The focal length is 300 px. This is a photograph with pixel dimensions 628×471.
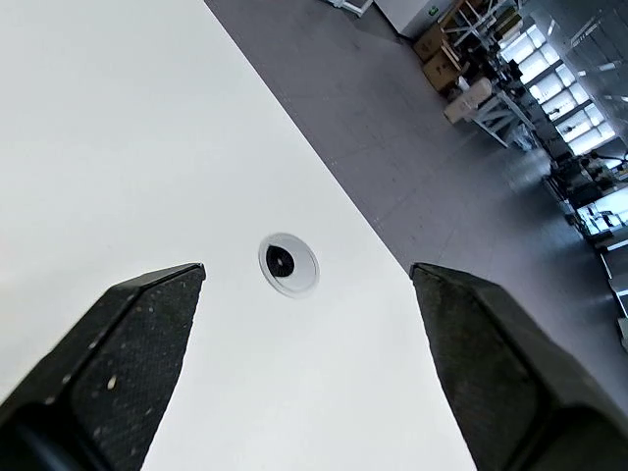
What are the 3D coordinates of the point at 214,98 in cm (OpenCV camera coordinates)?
(-8.6, -14.1, 27.0)

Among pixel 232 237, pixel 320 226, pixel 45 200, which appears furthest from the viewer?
pixel 320 226

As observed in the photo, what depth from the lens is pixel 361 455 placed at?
0.653 feet

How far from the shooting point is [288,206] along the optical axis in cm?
26.4

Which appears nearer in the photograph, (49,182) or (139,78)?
(49,182)

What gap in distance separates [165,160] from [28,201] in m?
0.083

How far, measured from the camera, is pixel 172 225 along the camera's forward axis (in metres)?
0.192

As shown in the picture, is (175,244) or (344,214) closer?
(175,244)

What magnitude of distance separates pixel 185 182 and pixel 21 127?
90 millimetres

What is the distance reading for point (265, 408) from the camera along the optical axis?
0.176 m

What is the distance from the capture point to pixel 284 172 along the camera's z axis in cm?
28.0

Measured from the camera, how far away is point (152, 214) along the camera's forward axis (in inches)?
7.39

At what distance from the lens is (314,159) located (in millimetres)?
313

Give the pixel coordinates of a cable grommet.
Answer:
(289, 263)

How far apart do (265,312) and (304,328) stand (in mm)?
33

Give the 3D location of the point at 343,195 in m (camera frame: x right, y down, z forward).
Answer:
(0.036, -0.062, 0.315)

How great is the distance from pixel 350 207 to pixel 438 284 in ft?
0.780

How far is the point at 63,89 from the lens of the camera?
0.619ft
